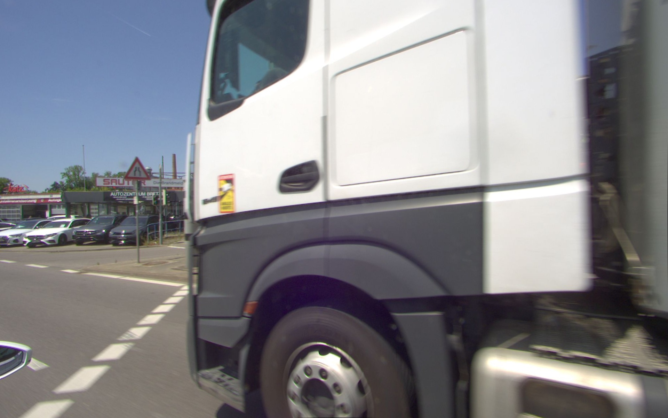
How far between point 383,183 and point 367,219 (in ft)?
0.66

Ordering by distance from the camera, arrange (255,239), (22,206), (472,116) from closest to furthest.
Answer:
(472,116) → (255,239) → (22,206)

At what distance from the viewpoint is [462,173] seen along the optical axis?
151 cm

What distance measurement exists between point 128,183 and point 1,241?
883cm

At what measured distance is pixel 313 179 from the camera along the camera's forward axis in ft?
6.29

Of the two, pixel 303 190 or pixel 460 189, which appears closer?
pixel 460 189

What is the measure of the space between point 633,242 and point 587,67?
601 mm

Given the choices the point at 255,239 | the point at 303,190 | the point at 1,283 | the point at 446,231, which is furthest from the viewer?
the point at 1,283

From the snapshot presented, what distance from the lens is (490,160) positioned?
1.34 metres

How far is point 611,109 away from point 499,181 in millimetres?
432

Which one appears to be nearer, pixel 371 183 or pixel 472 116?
pixel 472 116

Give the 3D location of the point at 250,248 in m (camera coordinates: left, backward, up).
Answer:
(0.52, -2.12, -0.20)

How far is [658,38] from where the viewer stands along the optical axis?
109 cm

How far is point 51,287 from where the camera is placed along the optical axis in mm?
7999

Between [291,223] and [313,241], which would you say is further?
[291,223]

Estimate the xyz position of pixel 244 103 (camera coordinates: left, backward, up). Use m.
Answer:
(0.59, -2.21, 0.70)

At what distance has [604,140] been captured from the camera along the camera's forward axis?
1.14 meters

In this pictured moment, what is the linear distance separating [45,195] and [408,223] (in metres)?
80.8

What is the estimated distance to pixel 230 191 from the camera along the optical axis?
8.07ft

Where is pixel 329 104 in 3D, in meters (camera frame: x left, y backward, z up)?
(0.03, -1.84, 0.58)

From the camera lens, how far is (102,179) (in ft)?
88.6

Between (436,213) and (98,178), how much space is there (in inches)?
1256

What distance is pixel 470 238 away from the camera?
1375mm
